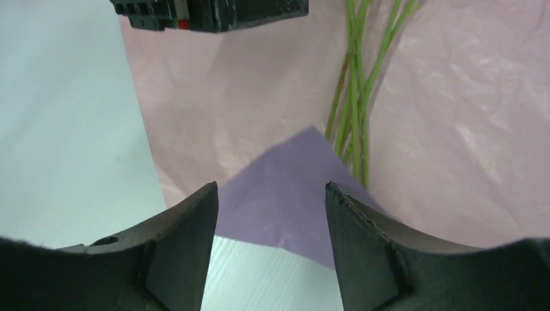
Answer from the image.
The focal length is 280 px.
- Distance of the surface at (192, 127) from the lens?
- 28.9 cm.
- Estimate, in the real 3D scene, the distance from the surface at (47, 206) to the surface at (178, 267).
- 30.1 cm.
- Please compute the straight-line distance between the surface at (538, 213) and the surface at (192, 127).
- 30.5 cm.
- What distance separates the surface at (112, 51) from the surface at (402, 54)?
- 32.9 cm.
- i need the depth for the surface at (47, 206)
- 29.9 cm.
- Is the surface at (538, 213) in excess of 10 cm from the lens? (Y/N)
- Y.
